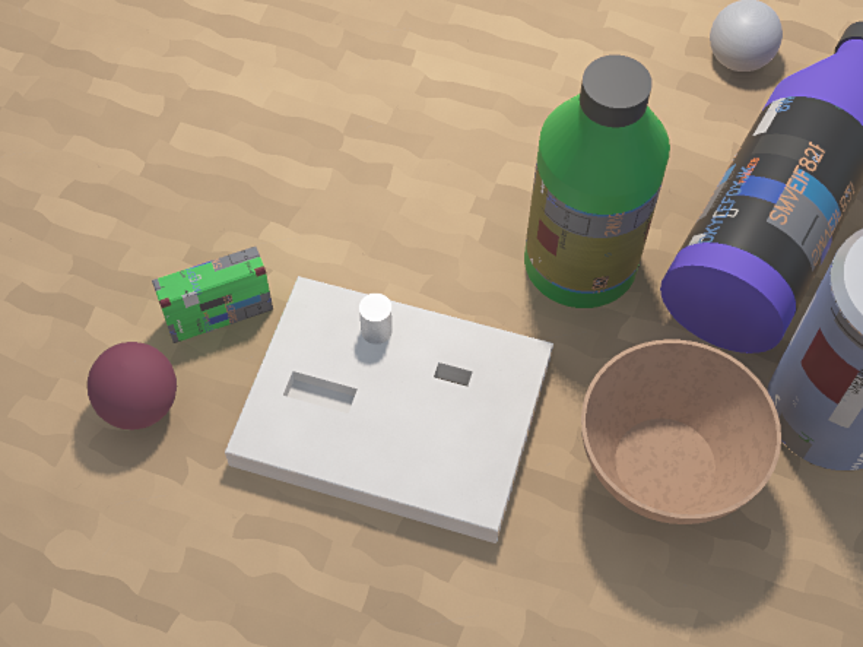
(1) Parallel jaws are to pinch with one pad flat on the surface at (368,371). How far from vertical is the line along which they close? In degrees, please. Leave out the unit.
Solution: 0
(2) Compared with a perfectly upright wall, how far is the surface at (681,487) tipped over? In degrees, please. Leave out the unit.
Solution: 90
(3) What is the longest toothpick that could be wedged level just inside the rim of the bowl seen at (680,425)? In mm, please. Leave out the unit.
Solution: 86
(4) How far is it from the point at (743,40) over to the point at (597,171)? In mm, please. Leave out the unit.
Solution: 193
